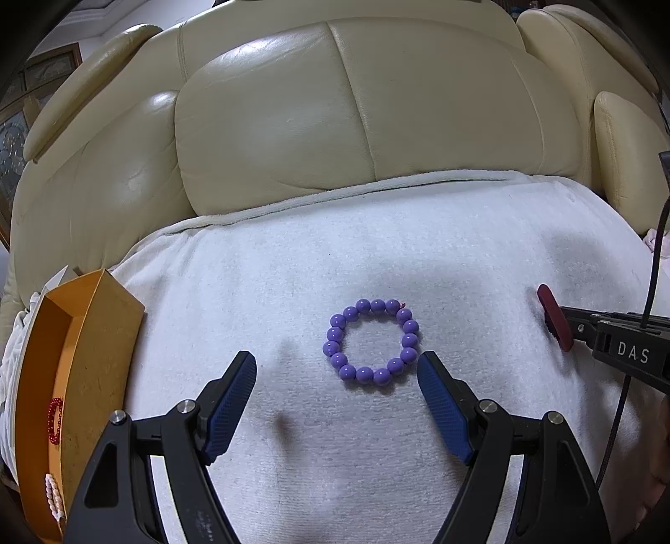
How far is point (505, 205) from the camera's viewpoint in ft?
0.71

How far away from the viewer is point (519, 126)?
226 mm

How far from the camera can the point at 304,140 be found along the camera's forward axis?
240 mm

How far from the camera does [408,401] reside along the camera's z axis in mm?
121

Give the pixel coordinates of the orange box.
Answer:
(84,335)

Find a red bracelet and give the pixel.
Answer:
[55, 421]

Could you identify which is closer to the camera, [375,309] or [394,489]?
[394,489]

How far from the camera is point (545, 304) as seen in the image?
0.395ft

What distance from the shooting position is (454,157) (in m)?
0.25

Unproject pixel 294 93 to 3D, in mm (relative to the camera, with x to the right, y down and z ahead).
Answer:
(-45, -213, 222)

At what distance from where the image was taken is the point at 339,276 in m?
0.18

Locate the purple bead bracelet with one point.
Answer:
[371, 341]

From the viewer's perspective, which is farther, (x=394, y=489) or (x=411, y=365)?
(x=411, y=365)

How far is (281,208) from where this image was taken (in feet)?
0.88

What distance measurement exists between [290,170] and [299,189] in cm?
2.4

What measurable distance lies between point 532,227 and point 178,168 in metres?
0.43

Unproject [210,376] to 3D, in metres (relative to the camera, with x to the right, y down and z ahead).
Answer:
(-0.082, 0.059, 0.149)

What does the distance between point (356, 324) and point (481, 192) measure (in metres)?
0.21

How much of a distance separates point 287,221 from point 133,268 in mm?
210

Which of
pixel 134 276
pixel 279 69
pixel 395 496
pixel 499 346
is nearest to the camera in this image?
pixel 395 496
